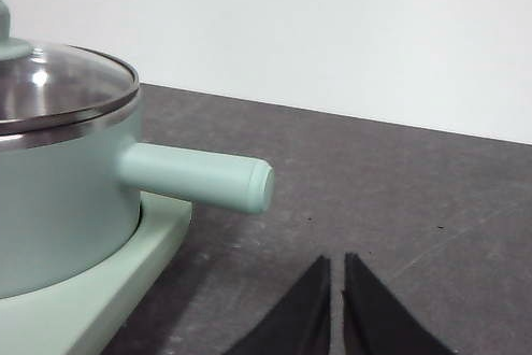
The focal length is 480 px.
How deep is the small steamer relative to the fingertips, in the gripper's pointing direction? 10.9 centimeters
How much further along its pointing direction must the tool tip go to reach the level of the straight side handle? 13.6 centimeters
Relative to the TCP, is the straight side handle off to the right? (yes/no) no
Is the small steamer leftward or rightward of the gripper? left
